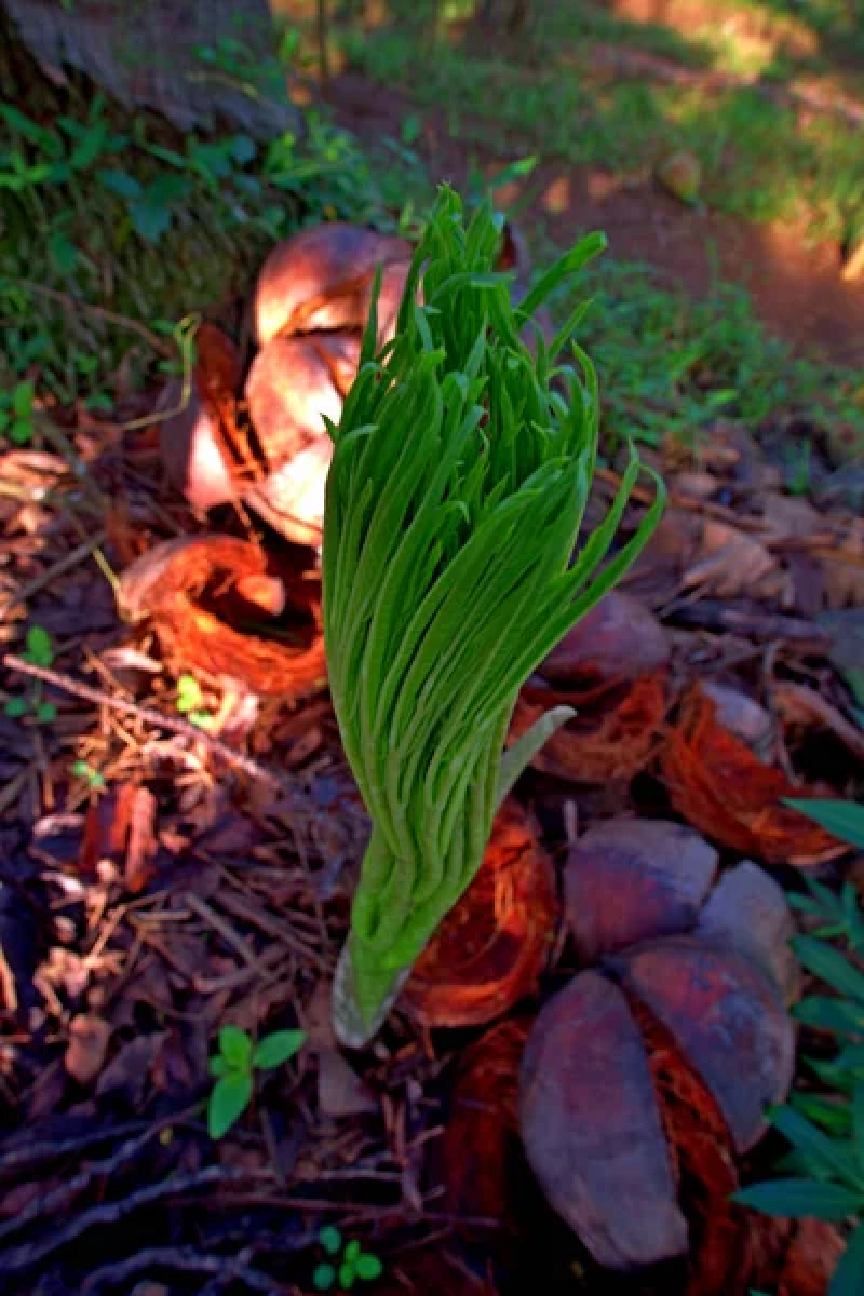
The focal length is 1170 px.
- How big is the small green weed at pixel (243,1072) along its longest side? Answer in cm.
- 6.8cm
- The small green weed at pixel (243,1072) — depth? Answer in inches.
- 26.1in
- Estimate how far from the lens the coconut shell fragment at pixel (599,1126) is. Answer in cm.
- 59.8cm
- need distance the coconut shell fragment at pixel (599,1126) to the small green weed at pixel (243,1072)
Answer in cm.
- 20.4cm
